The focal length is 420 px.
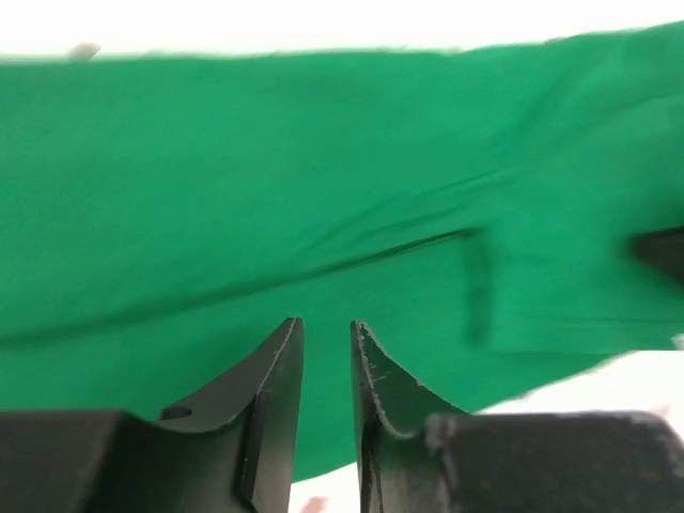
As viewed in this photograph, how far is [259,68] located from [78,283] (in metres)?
0.124

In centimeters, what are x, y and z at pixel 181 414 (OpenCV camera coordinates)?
(-2.8, 2.6, 7.0)

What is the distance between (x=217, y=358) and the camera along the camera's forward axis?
19.2 centimetres

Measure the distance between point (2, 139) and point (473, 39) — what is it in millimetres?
240

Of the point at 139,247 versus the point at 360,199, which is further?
the point at 360,199

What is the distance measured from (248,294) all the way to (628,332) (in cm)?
26.2

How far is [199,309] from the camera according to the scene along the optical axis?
188 millimetres

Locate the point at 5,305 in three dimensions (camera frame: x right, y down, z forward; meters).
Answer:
(-0.136, 0.018, 0.163)

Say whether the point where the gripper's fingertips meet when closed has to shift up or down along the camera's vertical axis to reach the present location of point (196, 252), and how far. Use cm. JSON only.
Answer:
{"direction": "up", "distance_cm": 2.8}

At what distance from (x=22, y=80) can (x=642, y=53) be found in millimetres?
324

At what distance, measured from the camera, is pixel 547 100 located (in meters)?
0.244

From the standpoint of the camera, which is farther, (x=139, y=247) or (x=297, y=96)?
(x=297, y=96)

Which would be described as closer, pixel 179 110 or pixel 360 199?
pixel 179 110

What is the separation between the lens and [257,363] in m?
0.101

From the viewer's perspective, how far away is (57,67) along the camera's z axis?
168mm

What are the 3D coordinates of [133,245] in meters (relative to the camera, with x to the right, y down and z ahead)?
(-0.093, -0.006, 0.179)

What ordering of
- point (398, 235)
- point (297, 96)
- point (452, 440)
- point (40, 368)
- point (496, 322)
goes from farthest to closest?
point (496, 322)
point (398, 235)
point (297, 96)
point (40, 368)
point (452, 440)

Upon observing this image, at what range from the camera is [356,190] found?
0.213 m

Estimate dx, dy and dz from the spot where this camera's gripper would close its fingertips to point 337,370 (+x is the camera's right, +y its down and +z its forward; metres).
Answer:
(0.002, 0.033, 0.067)

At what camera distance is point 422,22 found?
23.1cm

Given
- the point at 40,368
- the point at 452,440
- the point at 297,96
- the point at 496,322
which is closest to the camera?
the point at 452,440

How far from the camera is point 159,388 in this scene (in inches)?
7.20

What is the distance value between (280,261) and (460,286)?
10.5 cm

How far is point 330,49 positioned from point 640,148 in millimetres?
218

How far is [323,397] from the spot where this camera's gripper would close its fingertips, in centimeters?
8.1

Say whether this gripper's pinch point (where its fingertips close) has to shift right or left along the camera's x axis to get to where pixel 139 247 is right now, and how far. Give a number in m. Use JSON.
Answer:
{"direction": "left", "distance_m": 0.083}

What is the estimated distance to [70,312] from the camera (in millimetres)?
170
